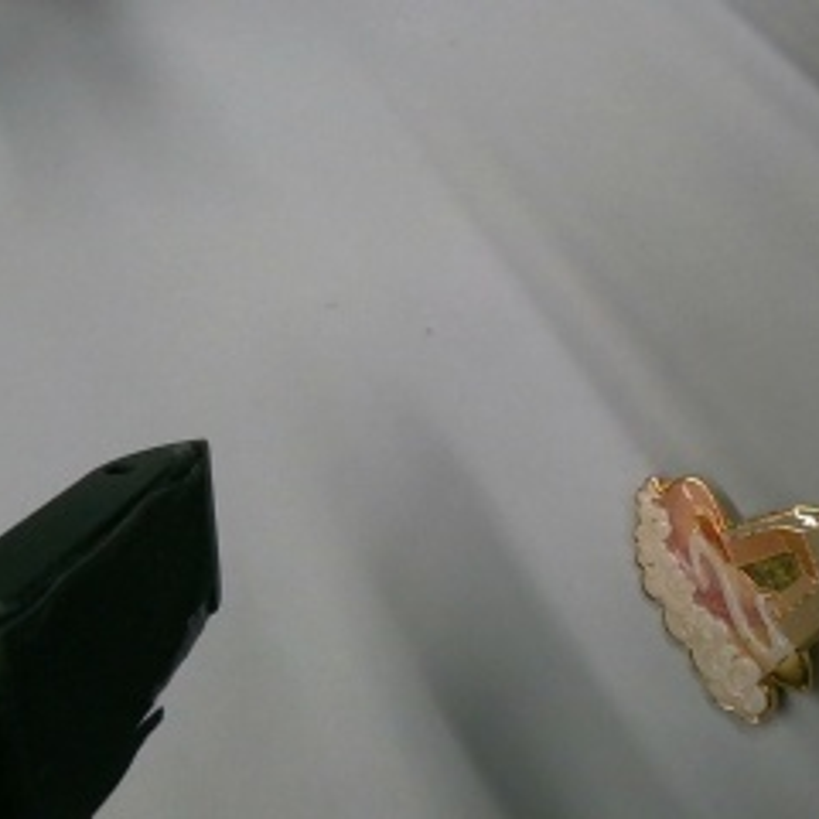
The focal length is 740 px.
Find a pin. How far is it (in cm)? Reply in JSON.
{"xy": [749, 578], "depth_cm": 11.0}
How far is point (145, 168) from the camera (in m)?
0.176
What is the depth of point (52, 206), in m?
0.179
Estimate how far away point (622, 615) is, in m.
0.120
